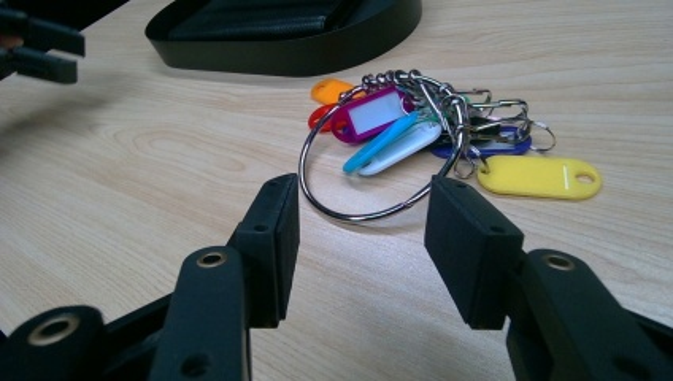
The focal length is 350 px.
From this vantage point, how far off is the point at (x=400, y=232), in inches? Somewhere near 6.0 in.
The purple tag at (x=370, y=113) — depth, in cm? 18.8 cm.
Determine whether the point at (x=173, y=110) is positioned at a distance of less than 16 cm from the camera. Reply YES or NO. NO
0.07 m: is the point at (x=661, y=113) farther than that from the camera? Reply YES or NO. YES
